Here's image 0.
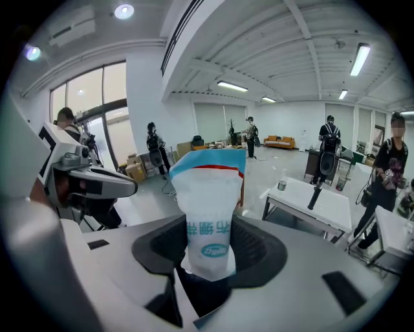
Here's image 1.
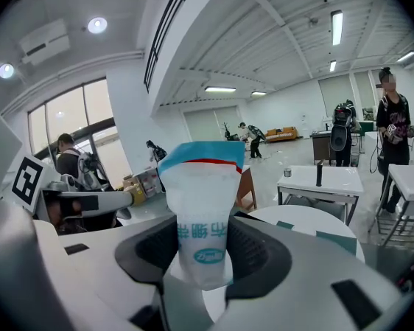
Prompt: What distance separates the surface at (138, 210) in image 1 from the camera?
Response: Roughly 2.43 m.

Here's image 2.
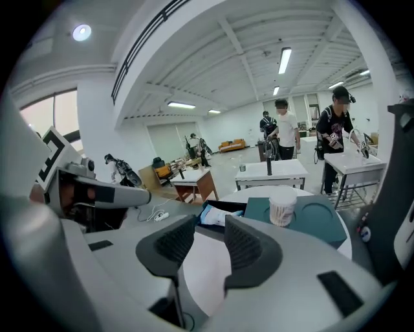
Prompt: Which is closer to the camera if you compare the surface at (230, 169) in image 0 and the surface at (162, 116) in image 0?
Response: The surface at (230, 169) in image 0.

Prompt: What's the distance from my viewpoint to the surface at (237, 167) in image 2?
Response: Roughly 3.54 m.

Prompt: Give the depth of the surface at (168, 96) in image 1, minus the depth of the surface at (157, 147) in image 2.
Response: -1.00 m.

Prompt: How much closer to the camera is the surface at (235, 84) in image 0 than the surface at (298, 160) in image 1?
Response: 0.50 m.

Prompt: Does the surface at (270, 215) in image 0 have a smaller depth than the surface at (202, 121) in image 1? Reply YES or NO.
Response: YES.

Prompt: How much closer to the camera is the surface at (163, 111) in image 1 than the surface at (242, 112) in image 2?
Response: 1.61 m.

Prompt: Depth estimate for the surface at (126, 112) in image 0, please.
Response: Roughly 2.68 m.

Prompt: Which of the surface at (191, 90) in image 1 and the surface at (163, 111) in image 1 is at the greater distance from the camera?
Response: The surface at (163, 111) in image 1.

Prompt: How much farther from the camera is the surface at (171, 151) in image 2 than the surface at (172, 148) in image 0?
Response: 1.00 m.

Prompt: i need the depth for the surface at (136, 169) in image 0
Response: Roughly 2.50 m.

